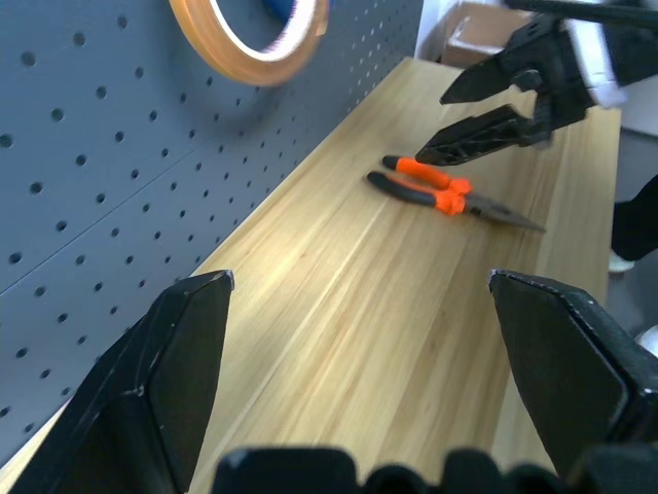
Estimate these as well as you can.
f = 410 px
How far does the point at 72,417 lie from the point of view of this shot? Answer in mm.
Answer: roughly 58mm
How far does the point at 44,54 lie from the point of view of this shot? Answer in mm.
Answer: roughly 167mm
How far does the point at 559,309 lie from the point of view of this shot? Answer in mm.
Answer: roughly 76mm
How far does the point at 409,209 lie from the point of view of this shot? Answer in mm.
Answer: roughly 373mm
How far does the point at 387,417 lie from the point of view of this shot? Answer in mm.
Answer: roughly 250mm
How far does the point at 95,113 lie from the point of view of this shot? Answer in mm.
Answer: roughly 196mm
